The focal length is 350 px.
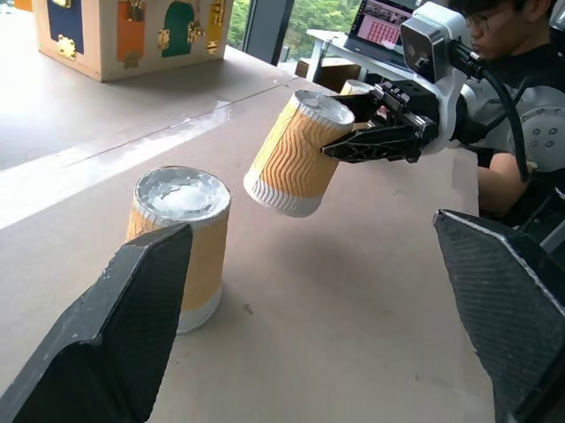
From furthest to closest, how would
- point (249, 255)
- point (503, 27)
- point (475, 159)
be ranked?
point (503, 27) > point (475, 159) > point (249, 255)

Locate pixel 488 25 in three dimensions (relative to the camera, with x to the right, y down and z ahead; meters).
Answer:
(0.467, -0.424, 0.784)

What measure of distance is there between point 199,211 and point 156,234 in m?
0.105

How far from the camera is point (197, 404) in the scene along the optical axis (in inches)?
7.42

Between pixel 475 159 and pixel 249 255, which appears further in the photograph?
pixel 475 159

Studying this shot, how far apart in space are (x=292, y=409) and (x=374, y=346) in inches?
3.19

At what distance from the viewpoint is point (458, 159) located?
0.620 meters

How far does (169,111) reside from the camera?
0.453 metres

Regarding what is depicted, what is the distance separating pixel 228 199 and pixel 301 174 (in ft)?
0.312

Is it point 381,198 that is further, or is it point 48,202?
point 381,198

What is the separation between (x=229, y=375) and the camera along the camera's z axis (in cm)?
20.6

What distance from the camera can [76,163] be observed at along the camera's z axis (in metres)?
0.322

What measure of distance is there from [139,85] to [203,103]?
92 millimetres

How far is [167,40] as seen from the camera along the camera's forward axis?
20.66 inches

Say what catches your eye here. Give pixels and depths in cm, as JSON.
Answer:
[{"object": "standing cup", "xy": [207, 256], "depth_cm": 20.1}, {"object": "person", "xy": [523, 55], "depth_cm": 81.0}]

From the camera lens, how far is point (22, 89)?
0.395 metres

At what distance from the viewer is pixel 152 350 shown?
7.2cm

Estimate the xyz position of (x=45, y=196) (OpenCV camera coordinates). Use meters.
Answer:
(-0.189, -0.012, 0.278)
